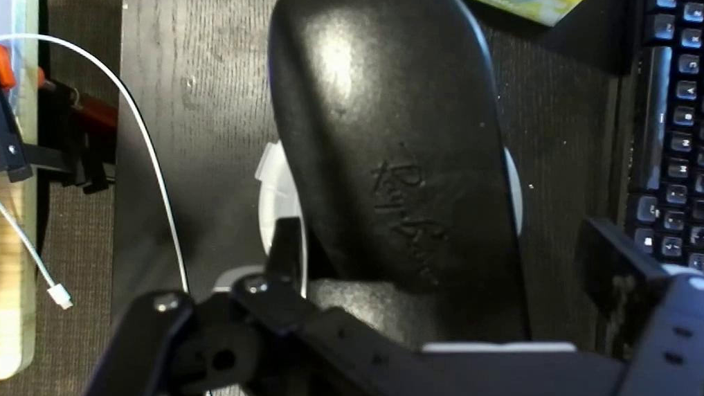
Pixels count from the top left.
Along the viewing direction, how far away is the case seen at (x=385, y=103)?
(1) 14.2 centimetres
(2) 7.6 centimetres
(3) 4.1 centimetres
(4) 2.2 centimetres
(1) 14.2 centimetres
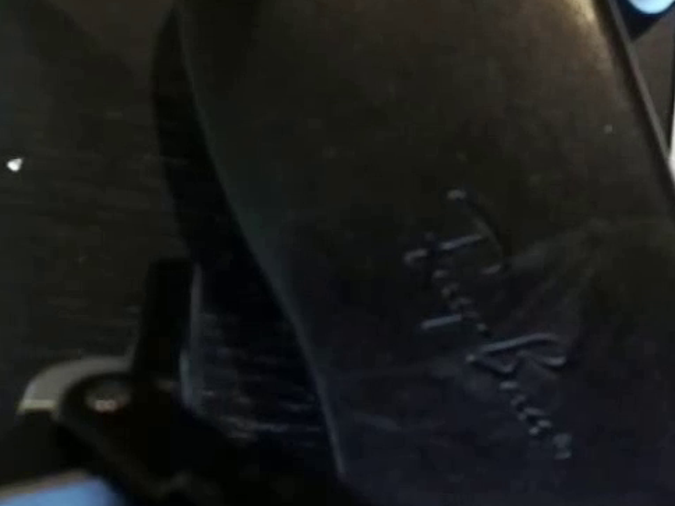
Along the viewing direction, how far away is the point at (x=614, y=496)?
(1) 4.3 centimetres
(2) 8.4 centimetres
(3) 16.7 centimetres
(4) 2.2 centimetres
(3) 16.7 centimetres
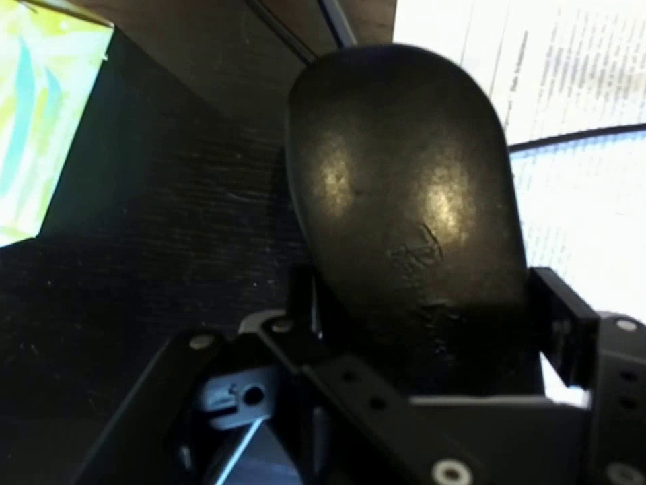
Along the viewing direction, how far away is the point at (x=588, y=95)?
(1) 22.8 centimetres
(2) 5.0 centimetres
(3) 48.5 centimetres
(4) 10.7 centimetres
(1) 22.8 centimetres
